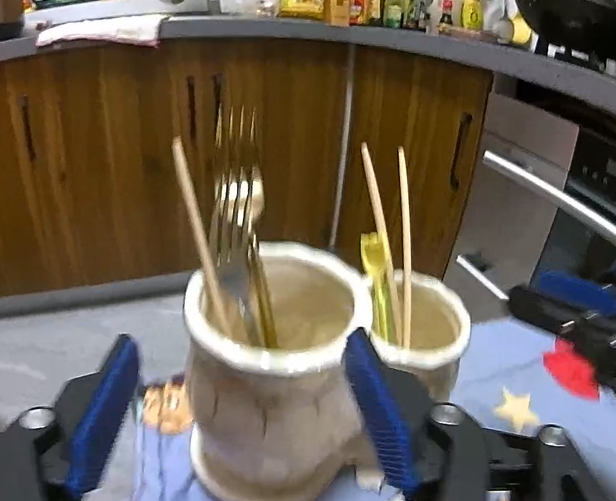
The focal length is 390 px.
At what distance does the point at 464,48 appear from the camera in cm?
61.2

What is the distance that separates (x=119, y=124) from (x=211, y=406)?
85.1cm

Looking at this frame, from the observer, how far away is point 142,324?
103.7 cm

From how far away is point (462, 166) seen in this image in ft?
2.383

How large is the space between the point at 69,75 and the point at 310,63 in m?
0.602

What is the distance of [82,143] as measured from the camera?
0.797 meters

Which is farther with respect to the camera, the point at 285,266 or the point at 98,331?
the point at 98,331

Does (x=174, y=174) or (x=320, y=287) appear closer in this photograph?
(x=320, y=287)

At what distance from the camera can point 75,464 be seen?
0.058m

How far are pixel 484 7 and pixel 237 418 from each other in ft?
4.748

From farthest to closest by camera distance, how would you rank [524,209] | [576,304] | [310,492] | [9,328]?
1. [9,328]
2. [524,209]
3. [310,492]
4. [576,304]

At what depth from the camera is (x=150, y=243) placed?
3.351 ft

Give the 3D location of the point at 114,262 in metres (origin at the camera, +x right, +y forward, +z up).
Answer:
(-0.537, 1.001, -0.035)

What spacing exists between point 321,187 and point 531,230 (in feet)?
2.233

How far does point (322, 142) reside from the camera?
42.74 inches

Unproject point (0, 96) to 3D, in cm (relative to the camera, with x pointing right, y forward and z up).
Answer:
(-68.2, 63.9, 35.5)

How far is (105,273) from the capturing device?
1009mm

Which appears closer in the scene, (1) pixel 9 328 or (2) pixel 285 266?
(2) pixel 285 266

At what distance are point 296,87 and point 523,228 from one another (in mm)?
659

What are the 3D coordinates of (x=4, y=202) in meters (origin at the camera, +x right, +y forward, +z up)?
(-0.752, 0.766, 0.120)

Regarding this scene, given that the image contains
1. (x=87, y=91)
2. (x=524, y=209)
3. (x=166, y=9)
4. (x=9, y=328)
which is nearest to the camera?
(x=524, y=209)

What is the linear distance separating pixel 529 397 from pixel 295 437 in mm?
272

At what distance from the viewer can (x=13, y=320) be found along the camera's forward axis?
93.8cm
